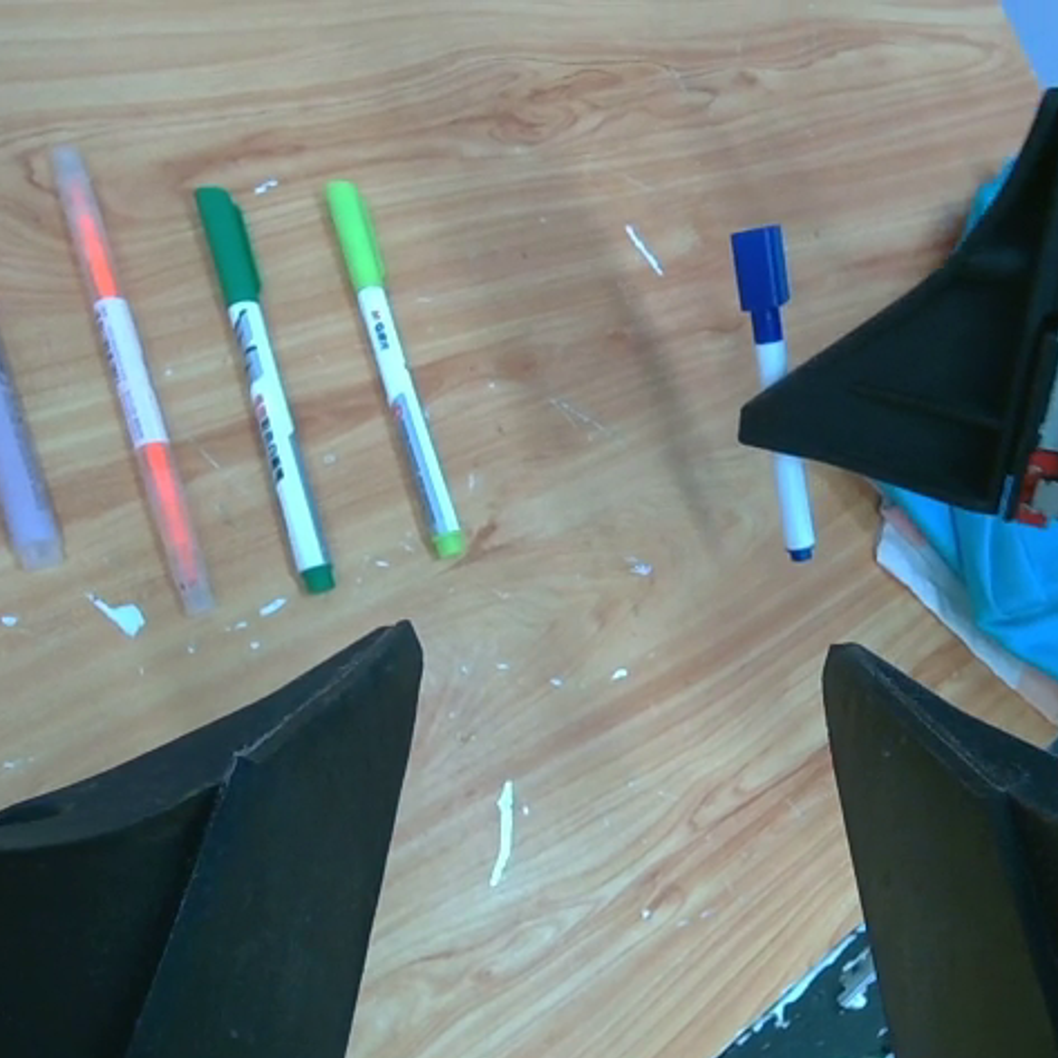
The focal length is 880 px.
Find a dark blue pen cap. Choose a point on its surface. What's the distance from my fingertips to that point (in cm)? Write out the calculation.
Where the fingertips would meet: pixel (617, 653), depth ≈ 14.9 cm
Dark blue pen cap: pixel (759, 258), depth ≈ 25.3 cm
Forward = object depth - fingertip depth = 25.3 - 14.9 = 10.4 cm
Right of the fingertips ≈ 4.0 cm
Down from the fingertips ≈ -10.2 cm
Total distance = √(forward² + right² + down²) = √(10.4² + 4.0² + (-10.2)²) = 15.1 cm
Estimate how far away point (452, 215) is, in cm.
34.4
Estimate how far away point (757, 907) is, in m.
0.334
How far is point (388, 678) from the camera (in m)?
0.132
